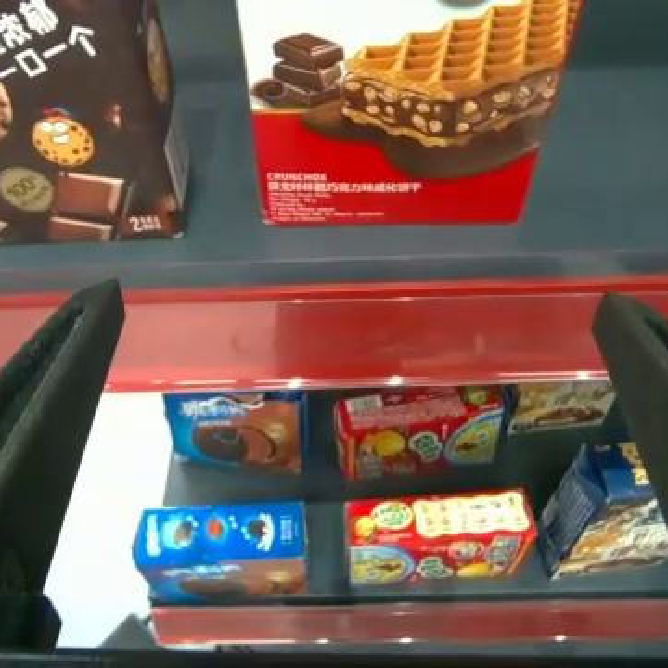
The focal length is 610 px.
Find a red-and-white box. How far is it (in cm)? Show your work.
Pixel: (403, 86)
Edge pixels: (255, 112), (550, 112)
Size in pixels = 550 - 255 = 295 px
Actual size ≈ 9.3 cm
Distance from the camera = focal length × actual size / size in pixels = 610 × 9.3 / 295 = 19.2 cm
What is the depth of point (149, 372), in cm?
23.1
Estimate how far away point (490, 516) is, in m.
0.471
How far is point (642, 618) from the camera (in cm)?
50.7
